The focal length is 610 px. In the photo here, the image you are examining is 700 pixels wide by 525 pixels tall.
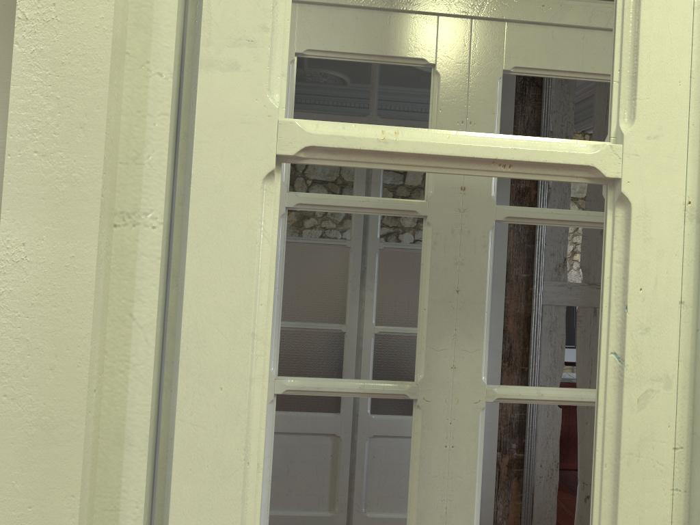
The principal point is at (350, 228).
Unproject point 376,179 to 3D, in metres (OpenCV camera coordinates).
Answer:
(0.13, -0.24, 2.96)

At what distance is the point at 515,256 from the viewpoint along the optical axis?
3028 millimetres

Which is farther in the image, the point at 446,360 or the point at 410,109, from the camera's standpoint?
the point at 410,109

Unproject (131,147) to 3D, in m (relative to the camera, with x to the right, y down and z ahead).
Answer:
(-0.20, -0.08, 0.56)

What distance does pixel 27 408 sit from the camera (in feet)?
1.67

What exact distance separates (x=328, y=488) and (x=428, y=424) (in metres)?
1.71

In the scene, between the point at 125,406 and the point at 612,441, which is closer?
the point at 125,406

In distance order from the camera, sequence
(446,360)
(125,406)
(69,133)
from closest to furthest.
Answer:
(69,133), (125,406), (446,360)

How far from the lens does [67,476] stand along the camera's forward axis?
510 millimetres

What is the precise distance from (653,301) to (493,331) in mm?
2487

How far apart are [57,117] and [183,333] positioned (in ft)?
0.71

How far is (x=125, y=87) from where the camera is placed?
560 millimetres

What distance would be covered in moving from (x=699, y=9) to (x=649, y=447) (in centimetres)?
45

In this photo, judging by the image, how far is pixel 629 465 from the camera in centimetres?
59

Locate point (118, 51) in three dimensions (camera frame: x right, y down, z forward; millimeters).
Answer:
(-207, -158, 541)

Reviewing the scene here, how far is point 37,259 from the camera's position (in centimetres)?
51

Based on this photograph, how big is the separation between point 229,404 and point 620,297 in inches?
15.5

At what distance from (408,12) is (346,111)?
1.53m

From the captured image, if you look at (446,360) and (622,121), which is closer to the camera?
(622,121)

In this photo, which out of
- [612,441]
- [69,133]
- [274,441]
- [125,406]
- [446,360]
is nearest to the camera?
[69,133]

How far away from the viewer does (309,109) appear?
9.72 feet

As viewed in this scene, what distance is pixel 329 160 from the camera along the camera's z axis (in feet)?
1.92

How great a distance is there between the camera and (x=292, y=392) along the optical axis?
142 centimetres
